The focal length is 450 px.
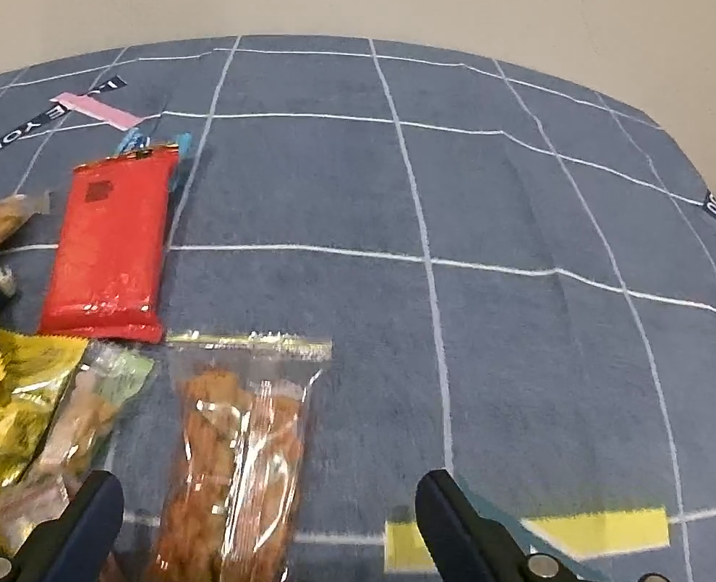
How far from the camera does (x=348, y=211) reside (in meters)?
0.226

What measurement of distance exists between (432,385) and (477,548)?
3.83 inches

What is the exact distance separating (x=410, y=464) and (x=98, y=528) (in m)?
0.107

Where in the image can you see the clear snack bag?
(236, 481)

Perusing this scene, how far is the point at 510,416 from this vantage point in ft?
0.547

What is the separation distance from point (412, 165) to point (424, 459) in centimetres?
17.1

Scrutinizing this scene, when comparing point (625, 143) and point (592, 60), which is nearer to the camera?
point (625, 143)

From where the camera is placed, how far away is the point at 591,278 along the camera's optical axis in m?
0.224

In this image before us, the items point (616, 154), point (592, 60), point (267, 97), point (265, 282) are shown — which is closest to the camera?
point (265, 282)

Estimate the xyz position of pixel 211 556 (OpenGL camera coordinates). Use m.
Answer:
(-0.040, -0.077, -0.108)

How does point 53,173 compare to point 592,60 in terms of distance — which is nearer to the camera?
point 53,173

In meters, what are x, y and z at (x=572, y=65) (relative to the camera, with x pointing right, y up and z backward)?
(0.241, 0.247, -0.399)

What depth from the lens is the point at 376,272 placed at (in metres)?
0.202

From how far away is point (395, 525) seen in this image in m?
0.135

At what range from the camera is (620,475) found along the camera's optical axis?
15.6 cm

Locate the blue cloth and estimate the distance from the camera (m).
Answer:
(561, 371), 0.183 m

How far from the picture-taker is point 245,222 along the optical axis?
0.701 ft

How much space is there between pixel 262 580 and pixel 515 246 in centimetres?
19.6

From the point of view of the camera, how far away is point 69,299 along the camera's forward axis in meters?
0.159
